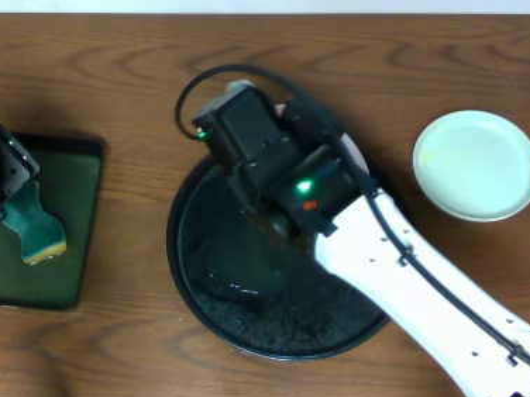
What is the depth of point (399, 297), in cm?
46.0
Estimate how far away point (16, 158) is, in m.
0.701
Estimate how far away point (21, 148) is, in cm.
71.9
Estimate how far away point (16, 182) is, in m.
0.708
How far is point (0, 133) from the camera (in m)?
0.719
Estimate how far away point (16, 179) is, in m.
0.707
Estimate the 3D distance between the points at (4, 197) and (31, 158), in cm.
5.3
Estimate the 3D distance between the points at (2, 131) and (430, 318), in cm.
50.1
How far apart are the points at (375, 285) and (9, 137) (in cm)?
44.7
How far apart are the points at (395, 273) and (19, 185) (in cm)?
42.8
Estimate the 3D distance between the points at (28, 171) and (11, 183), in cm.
2.4
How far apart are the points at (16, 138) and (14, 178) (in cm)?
4.6
